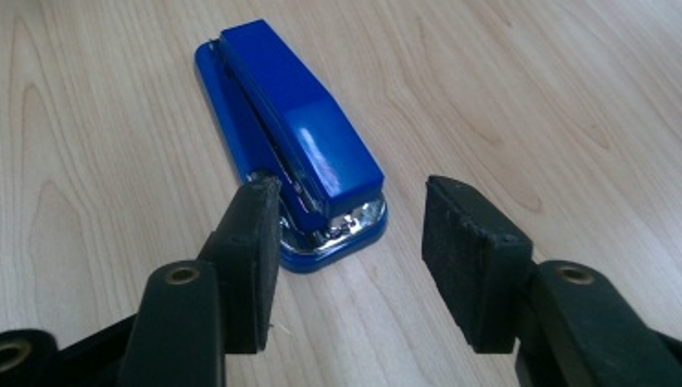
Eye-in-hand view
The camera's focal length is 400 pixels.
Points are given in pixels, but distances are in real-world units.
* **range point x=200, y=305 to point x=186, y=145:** 15.4 cm
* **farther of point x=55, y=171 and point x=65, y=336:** point x=55, y=171
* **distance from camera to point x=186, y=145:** 19.9 cm
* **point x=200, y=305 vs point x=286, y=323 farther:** point x=286, y=323
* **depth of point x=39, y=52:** 20.9 cm
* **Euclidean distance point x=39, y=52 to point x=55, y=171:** 7.7 cm
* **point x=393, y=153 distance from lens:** 21.3 cm
